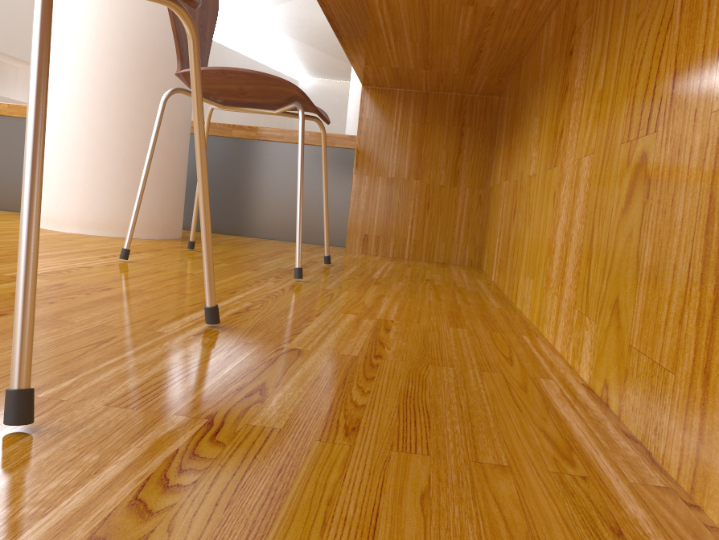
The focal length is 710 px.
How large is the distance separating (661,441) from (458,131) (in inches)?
74.1

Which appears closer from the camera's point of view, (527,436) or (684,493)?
(684,493)

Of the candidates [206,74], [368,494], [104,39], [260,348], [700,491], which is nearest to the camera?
[368,494]

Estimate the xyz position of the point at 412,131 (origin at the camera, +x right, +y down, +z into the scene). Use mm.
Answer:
(175, -453, 2327)

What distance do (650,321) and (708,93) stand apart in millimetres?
182

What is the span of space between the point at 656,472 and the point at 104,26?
75.3 inches

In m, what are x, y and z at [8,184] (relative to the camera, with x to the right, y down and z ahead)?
(-1.35, -0.33, 2.74)

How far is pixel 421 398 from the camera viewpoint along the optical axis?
631 millimetres

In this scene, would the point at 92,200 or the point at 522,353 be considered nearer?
the point at 522,353

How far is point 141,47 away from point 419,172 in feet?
3.06

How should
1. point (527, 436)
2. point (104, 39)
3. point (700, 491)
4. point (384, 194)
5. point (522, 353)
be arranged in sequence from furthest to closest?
1. point (384, 194)
2. point (104, 39)
3. point (522, 353)
4. point (527, 436)
5. point (700, 491)

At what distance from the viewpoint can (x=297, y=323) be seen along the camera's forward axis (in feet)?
3.08

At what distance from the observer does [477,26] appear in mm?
1464

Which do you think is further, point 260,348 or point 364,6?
point 364,6

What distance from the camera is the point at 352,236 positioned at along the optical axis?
237cm

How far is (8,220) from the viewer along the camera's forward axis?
2238mm

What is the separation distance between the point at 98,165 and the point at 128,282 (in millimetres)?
964

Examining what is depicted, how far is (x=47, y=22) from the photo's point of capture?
1.55 ft

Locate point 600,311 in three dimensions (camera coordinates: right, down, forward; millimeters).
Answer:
(249, 42, 737)

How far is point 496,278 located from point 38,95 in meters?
1.45

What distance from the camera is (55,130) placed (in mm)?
2029

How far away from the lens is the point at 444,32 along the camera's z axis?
154 cm

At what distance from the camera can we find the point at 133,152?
2028 millimetres
